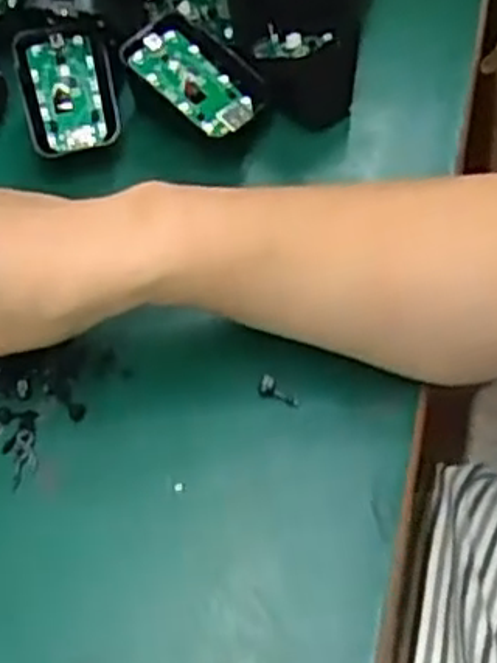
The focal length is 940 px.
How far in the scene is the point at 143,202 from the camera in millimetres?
351

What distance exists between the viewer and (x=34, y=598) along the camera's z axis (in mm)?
347

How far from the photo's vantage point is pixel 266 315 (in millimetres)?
362

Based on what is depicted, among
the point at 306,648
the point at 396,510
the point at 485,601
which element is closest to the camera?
the point at 306,648

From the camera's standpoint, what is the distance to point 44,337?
1.156ft

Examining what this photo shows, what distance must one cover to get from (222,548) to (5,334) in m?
0.12

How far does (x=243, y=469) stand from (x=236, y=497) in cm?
1.2

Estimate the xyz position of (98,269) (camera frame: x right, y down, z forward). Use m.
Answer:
(-0.055, -0.023, 0.341)

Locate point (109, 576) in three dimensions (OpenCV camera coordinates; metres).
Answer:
(-0.053, 0.093, 0.352)

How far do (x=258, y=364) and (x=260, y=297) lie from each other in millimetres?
45

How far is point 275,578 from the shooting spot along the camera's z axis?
35.4cm

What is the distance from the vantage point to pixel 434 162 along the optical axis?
18.43 inches

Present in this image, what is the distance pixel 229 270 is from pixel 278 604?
0.12 m

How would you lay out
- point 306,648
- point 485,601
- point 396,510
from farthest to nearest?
point 485,601 > point 396,510 > point 306,648

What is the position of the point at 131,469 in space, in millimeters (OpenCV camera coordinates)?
(-47, 55, 372)

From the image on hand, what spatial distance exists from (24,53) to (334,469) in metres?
0.25

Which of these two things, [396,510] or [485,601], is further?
[485,601]

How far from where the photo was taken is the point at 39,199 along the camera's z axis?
0.37 metres

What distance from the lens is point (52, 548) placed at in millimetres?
357

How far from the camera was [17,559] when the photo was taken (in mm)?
355

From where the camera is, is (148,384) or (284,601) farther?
(148,384)

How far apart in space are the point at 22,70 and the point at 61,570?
0.25m

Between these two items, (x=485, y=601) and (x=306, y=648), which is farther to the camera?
(x=485, y=601)
